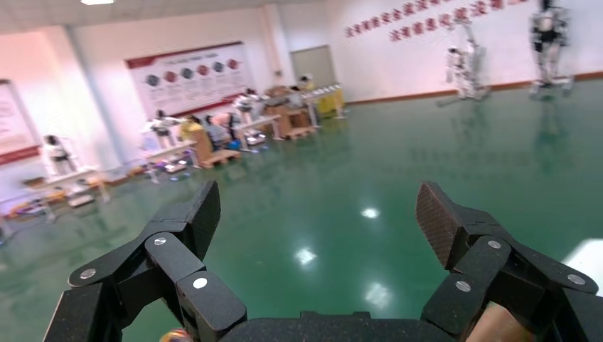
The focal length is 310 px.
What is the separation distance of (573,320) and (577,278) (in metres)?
0.019

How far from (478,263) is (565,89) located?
585.3 centimetres

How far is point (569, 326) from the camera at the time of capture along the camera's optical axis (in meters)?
0.080

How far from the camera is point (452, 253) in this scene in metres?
0.125

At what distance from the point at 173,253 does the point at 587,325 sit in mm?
114

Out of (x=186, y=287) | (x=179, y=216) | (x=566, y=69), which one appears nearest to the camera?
(x=186, y=287)

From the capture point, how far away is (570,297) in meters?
0.083

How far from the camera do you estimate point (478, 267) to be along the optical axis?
0.092 m

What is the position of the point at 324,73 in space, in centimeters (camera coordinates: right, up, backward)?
(65.3, 290.0, -883.1)

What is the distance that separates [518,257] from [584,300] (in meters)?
0.022

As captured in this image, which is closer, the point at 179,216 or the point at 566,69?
the point at 179,216

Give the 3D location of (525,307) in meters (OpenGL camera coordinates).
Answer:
(0.072, -0.043, -0.099)

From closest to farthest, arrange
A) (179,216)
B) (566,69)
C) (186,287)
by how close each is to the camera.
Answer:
(186,287) → (179,216) → (566,69)

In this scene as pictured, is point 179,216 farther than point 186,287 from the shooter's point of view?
Yes

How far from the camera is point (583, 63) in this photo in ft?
13.686

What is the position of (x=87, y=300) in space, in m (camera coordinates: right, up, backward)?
(-0.057, -0.034, -0.082)

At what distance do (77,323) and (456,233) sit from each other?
0.123 m

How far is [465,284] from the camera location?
0.085m

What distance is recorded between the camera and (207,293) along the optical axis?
83 millimetres

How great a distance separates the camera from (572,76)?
4.280 meters

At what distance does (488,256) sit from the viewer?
97 millimetres
